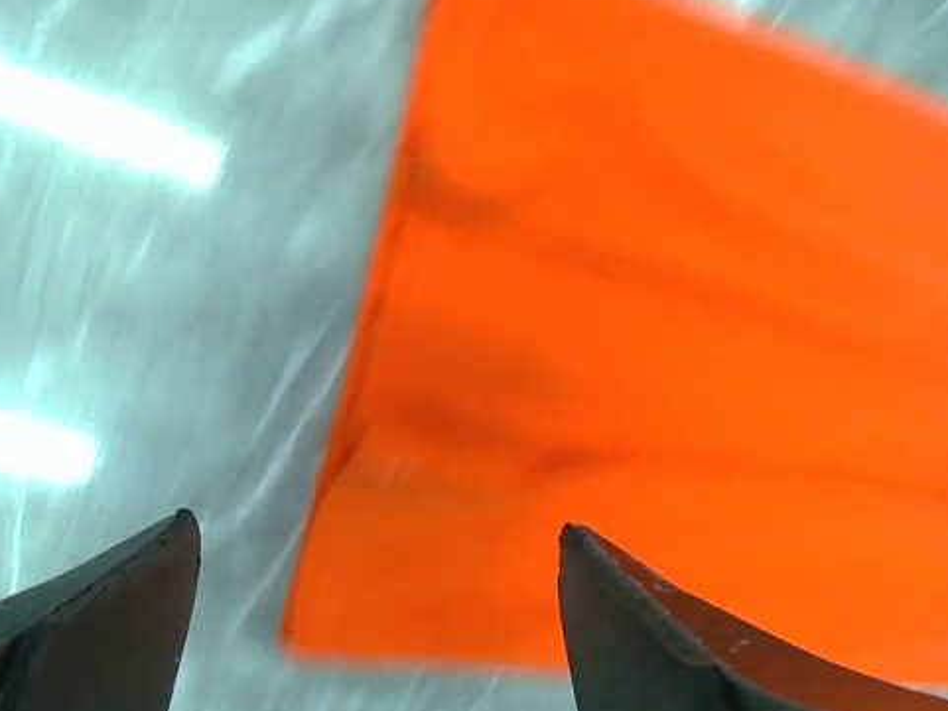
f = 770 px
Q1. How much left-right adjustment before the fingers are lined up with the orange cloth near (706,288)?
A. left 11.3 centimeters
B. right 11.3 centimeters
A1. B

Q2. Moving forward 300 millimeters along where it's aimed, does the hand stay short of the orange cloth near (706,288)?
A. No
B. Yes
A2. A

